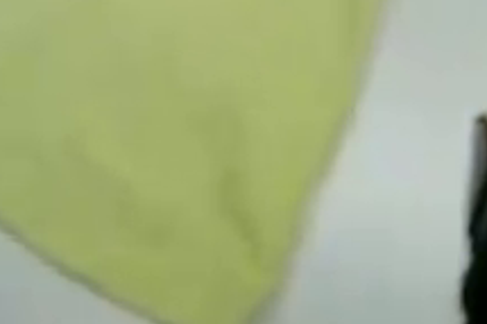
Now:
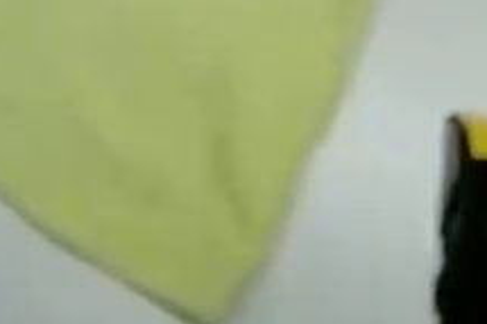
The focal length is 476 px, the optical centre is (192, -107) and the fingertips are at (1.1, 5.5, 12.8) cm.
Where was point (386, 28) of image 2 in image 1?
[388, 57]
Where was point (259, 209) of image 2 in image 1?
[269, 237]
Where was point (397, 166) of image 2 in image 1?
[405, 193]
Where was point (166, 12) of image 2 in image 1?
[170, 51]
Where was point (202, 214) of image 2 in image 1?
[212, 246]
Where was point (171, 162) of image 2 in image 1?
[177, 197]
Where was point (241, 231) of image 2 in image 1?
[252, 261]
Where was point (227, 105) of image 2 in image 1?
[232, 140]
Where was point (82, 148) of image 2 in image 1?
[88, 184]
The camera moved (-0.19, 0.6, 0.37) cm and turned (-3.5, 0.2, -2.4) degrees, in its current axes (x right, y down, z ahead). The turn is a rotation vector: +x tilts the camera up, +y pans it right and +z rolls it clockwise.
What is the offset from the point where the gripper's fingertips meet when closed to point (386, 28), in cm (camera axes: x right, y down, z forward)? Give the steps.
Match in image 1: (388, 57)
Lens distortion: too large to triangulate
Depth ~ 20.5 cm
Right of the camera ~ 9.1 cm
Down from the camera ~ 6.4 cm
From the fingertips = (right, down, depth) - fingertips = (9.1, 6.4, 20.5) - (1.1, 5.5, 12.8) = (8.0, 0.9, 7.7) cm
Would closing now pinch that exact spot? no
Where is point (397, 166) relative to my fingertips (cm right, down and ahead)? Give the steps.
Match in image 1: (405, 193)
Lens distortion: too large to triangulate
Depth ~ 15.0 cm
Right of the camera ~ 8.0 cm
Down from the camera ~ 10.6 cm
From the fingertips = (right, down, depth) - fingertips = (8.0, 10.6, 15.0) - (1.1, 5.5, 12.8) = (6.9, 5.1, 2.2) cm
Would closing now pinch that exact spot? no
